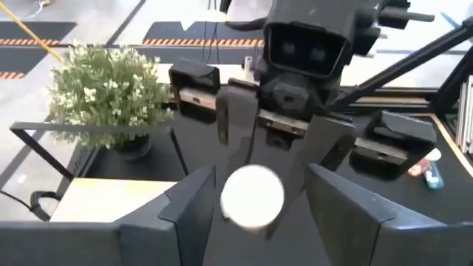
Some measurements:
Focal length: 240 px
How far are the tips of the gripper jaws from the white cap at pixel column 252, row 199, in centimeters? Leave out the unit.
1.3
